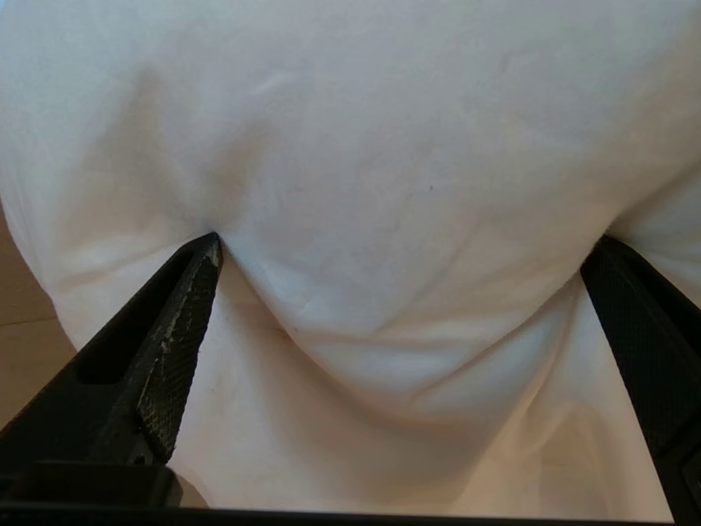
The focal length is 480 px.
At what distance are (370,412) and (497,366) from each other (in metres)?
0.044

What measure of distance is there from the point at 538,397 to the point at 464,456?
34 mm

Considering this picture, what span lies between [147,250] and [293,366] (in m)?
0.057

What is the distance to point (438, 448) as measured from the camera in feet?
0.514

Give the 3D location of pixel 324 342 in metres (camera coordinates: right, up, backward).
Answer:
(-0.007, -0.023, -0.137)

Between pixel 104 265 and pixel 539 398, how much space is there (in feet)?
0.448

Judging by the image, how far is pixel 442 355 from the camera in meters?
0.132

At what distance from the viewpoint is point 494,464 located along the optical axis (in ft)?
0.511

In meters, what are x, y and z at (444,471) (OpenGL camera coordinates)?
(0.032, -0.072, -0.162)

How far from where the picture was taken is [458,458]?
15.8 centimetres

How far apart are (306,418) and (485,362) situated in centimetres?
6.3

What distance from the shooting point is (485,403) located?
0.462 ft

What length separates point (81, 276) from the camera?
143 millimetres

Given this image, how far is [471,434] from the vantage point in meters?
0.150

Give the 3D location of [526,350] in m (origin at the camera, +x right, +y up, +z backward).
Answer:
(0.050, -0.025, -0.133)

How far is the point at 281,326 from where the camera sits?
14.8 centimetres

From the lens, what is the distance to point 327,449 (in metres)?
0.162
